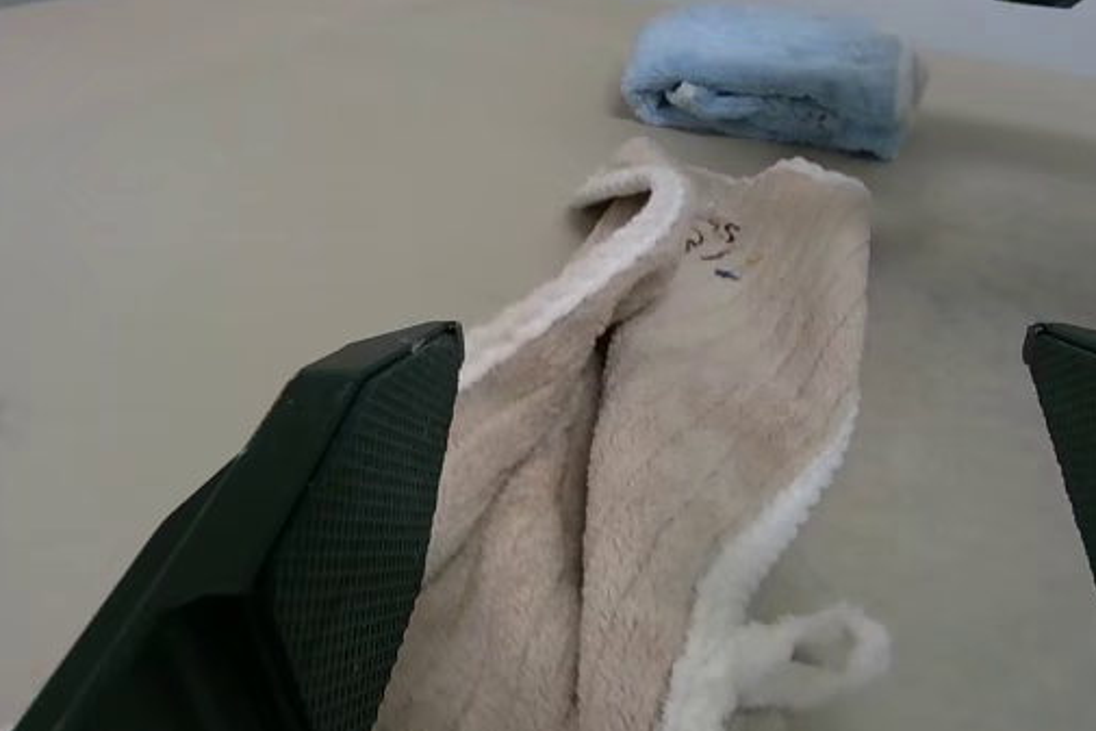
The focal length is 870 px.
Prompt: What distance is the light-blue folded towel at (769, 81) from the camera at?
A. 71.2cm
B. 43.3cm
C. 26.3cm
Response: B

